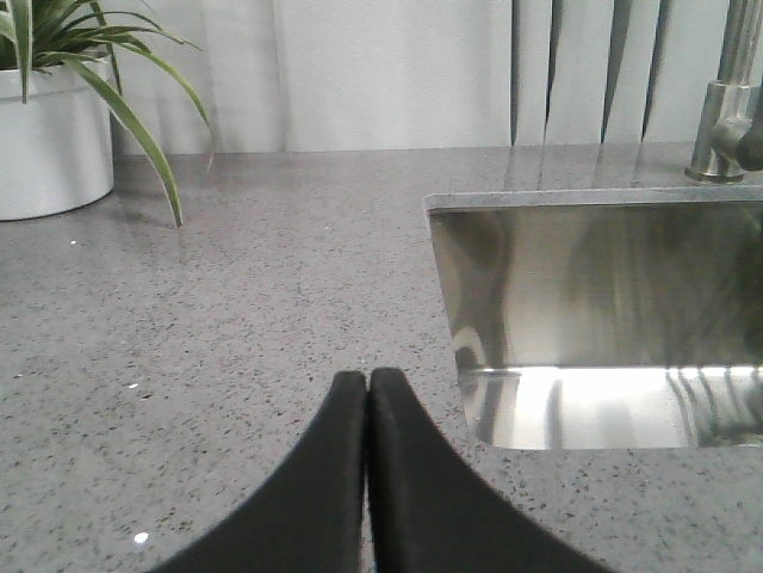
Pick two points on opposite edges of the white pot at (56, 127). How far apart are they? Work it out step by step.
Physical size ≈ 12.8 cm
Edge pixels: (56, 67), (56, 211)
Apparent size = 211 - 67 = 144 px
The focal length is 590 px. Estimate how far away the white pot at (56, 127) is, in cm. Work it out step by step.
Distance from the camera = focal length × physical size / apparent size = 590 × 12.8 / 144 = 52.4 cm
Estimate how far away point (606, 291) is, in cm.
60.3
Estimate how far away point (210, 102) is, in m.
0.712
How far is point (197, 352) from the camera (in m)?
0.335
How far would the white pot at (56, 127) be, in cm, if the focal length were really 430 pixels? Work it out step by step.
Distance from the camera = focal length × physical size / apparent size = 430 × 12.8 / 144 = 38.2 cm
